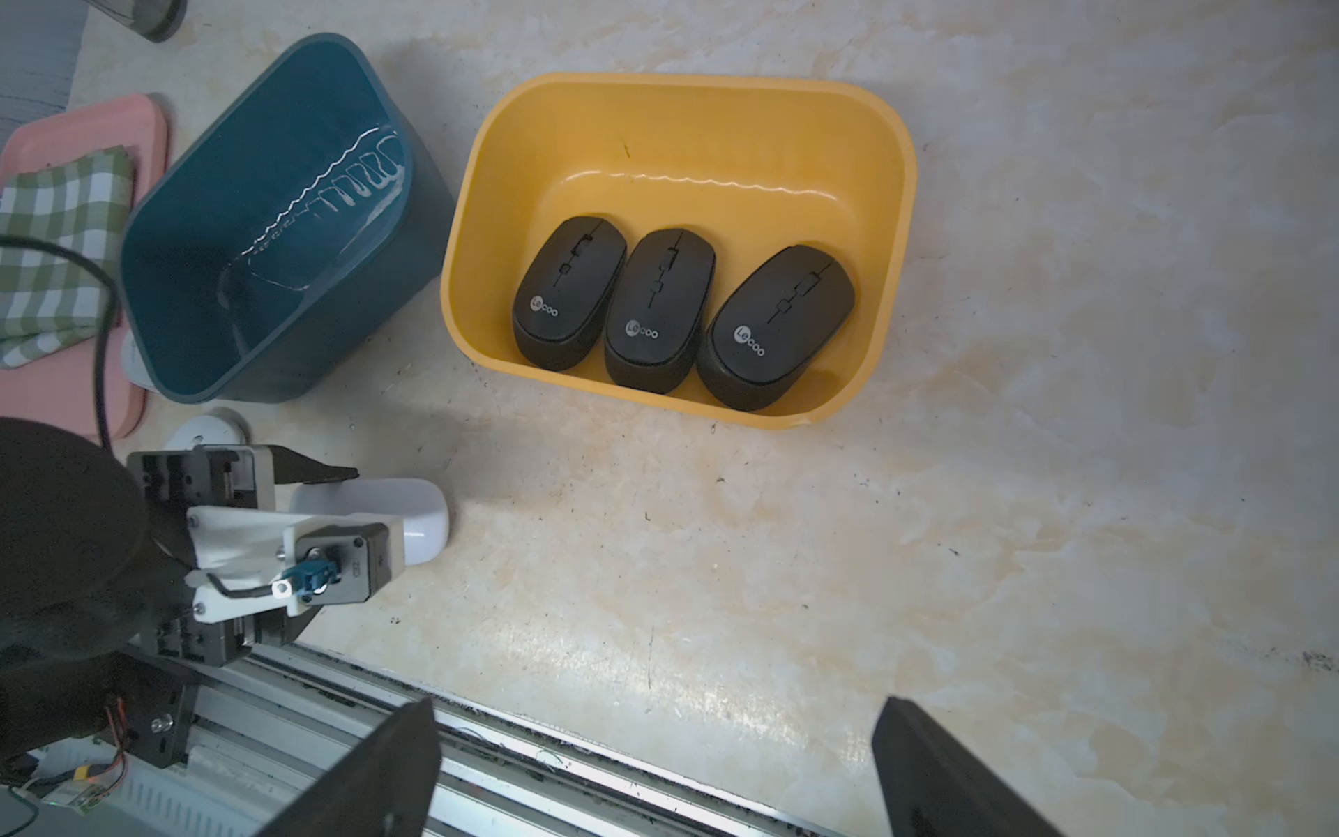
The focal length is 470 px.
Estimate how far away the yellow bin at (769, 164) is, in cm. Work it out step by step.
Real size ≈ 24.3 cm
Edge pixels: (464, 181), (898, 278)
Size in the image = √((898 − 464)² + (278 − 181)²) = 445 px
Depth = focal length × real size / size in the image = 470 × 24.3 / 445 = 25.7 cm
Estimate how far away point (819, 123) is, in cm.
24.7
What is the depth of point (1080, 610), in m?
0.24
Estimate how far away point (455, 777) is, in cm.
31.2
